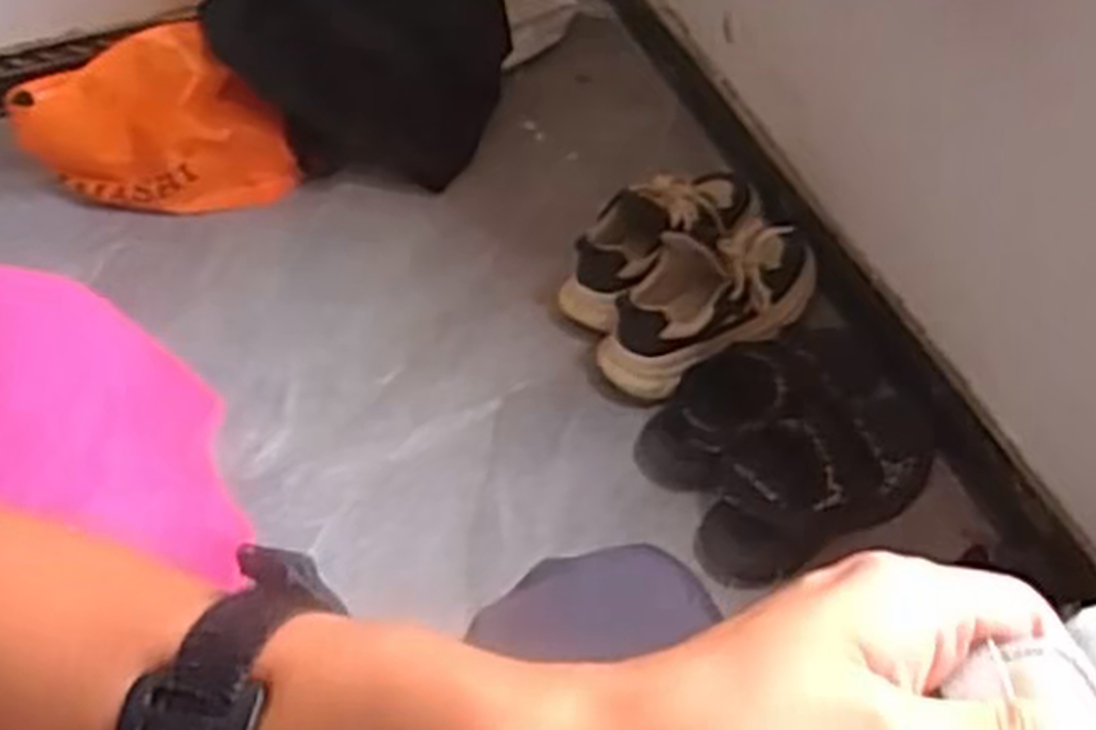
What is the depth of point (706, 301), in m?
1.363
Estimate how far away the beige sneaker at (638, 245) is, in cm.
151.7
